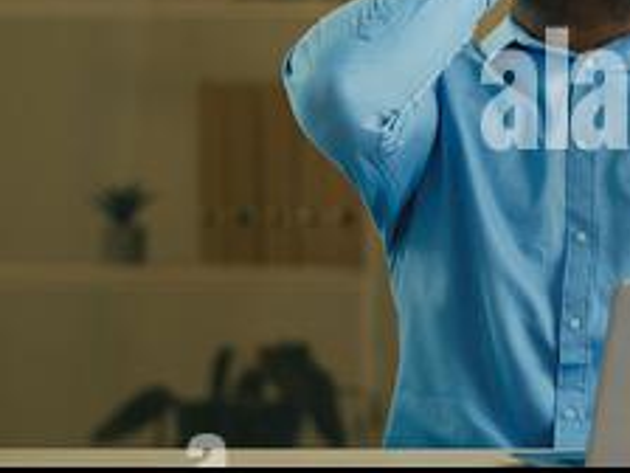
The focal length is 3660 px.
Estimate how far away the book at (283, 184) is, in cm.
572.7
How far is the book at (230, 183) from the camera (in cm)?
578.7
